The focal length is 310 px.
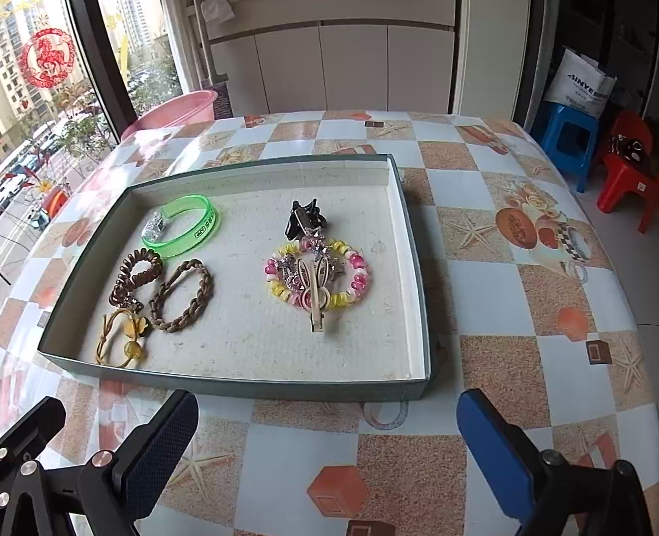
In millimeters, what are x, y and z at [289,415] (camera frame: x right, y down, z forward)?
(-23, 84, 162)

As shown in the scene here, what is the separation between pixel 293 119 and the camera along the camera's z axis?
42.2cm

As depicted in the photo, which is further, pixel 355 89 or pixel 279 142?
pixel 355 89

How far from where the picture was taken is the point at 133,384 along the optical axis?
176 mm

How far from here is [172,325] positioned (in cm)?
19.7

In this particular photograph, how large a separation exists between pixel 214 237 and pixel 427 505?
25.7 centimetres

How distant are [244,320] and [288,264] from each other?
0.049 meters

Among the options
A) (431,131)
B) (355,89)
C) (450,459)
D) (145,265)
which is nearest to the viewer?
(450,459)

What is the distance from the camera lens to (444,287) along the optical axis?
0.211 m

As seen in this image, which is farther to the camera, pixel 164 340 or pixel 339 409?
pixel 164 340

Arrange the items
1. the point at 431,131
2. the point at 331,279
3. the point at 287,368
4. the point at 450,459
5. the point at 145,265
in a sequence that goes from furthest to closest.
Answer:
the point at 431,131
the point at 145,265
the point at 331,279
the point at 287,368
the point at 450,459

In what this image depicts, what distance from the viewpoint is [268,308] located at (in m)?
0.206

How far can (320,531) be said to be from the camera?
116mm

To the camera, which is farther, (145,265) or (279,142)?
(279,142)

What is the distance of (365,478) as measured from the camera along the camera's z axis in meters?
0.135

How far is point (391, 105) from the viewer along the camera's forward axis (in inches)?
51.29

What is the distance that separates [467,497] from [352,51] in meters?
1.466

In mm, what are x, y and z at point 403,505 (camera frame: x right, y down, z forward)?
(40, 123, 123)

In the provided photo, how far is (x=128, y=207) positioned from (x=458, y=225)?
1.125 ft

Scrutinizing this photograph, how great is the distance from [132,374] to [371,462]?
15.0 centimetres

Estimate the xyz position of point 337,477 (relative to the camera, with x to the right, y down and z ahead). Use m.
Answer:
(0.005, 0.111, 0.137)

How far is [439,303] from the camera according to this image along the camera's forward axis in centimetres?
20.3

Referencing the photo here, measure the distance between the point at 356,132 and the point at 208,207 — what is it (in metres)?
0.219
